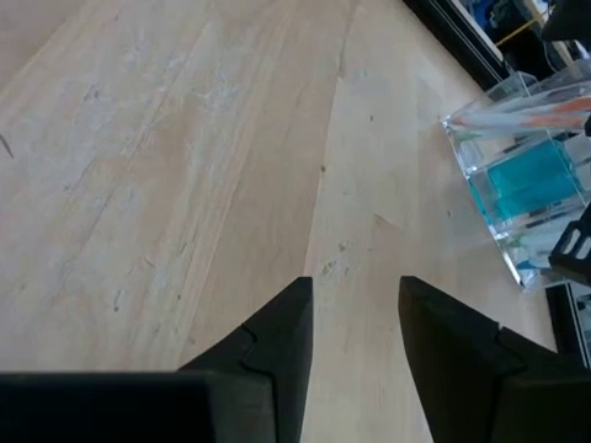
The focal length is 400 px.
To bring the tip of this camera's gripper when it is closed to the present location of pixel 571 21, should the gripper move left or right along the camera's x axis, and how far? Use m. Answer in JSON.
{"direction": "right", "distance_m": 0.116}

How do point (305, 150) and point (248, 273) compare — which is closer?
point (248, 273)

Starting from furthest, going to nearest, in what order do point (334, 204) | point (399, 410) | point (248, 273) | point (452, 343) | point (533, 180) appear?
point (533, 180), point (334, 204), point (399, 410), point (248, 273), point (452, 343)

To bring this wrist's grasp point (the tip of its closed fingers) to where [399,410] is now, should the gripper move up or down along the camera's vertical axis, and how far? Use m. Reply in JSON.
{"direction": "down", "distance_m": 0.080}

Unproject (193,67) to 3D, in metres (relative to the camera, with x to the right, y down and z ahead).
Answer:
(-0.051, -0.079, 0.205)

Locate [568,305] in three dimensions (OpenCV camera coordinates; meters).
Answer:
(0.267, 0.082, 0.371)

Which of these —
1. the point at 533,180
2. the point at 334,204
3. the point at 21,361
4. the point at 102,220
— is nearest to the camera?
the point at 21,361

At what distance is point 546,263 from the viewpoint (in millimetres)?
336

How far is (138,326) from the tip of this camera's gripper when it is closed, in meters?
0.08

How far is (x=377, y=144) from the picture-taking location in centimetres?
29.1

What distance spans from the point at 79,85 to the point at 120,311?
9.2cm

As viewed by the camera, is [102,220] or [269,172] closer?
[102,220]

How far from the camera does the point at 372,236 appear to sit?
0.807 ft

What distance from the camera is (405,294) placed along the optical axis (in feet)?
0.32

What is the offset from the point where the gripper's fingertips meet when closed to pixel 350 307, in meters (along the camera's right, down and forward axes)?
(0.013, 0.026, 0.103)

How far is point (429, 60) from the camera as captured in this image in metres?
0.42

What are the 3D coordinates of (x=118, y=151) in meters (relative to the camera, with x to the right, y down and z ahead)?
(-0.070, -0.028, 0.163)

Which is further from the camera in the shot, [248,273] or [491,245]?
[491,245]

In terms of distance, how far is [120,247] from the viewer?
0.15 metres

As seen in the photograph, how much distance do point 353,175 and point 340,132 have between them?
0.03 m

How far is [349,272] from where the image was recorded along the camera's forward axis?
221mm

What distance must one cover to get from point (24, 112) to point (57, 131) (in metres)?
0.01

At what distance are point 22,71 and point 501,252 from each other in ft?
1.20

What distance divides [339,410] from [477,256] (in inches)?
8.00

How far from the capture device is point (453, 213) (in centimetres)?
32.8

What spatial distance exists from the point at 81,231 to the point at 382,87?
264 millimetres

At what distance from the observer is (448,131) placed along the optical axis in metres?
0.38
